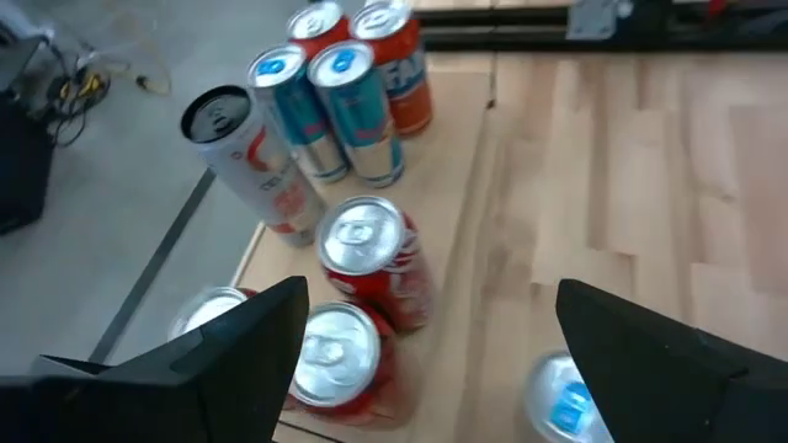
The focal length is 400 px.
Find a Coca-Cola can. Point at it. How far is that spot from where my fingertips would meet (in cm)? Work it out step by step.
Where the fingertips would meet: at (434, 294), depth: about 11.0 cm
Coca-Cola can: at (373, 262), depth: about 22.9 cm
Ahead = object depth - fingertip depth = 22.9 - 11.0 = 11.9 cm
Right of the fingertips: about -2.4 cm
Down from the fingertips: about 0.2 cm
Total distance = sqrt(ahead^2 + right^2 + down^2) = sqrt(11.9^2 + (-2.4)^2 + 0.2^2) = 12.1 cm
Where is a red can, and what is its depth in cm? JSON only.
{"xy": [318, 30], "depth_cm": 36.0}
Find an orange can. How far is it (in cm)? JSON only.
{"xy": [384, 25], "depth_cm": 34.2}
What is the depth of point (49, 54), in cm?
257.7
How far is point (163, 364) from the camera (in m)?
0.061
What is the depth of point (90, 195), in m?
1.879
